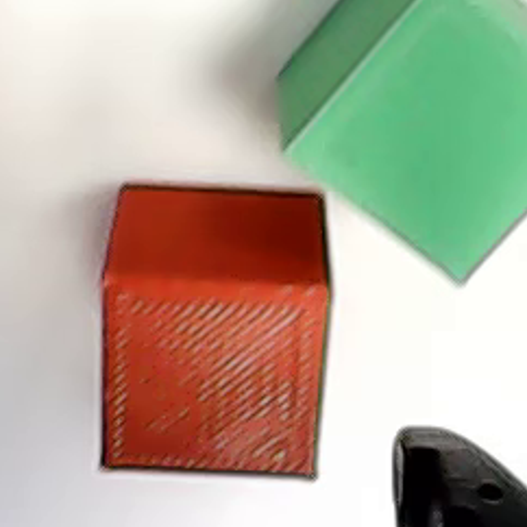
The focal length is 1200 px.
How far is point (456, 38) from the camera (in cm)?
9.7
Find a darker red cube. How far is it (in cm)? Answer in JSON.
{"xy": [218, 282], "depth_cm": 10.9}
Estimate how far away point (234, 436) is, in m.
0.12
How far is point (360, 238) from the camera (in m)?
0.12
